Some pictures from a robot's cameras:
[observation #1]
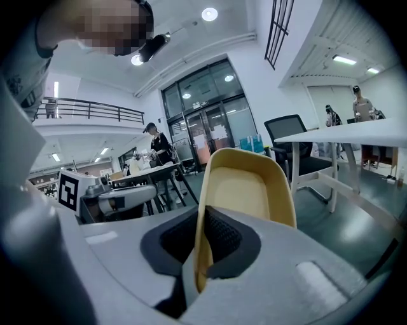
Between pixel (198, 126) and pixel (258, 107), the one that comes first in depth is pixel (258, 107).
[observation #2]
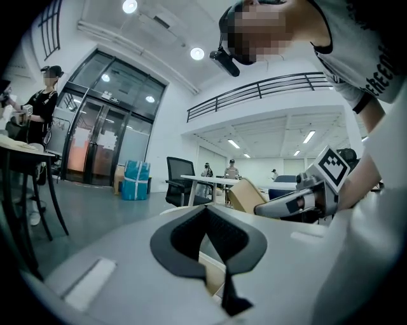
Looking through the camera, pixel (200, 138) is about 4.77 m away.
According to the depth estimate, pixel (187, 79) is 3.70 m from the camera.
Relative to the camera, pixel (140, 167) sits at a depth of 1.85 m.
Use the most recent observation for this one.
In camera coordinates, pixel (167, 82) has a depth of 3.32 m.
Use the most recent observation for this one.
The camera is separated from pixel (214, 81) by 3.52 m.
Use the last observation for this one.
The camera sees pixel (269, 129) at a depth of 2.99 m.
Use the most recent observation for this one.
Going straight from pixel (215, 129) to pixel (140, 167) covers 2.90 m.
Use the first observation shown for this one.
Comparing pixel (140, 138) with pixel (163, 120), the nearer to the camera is pixel (163, 120).
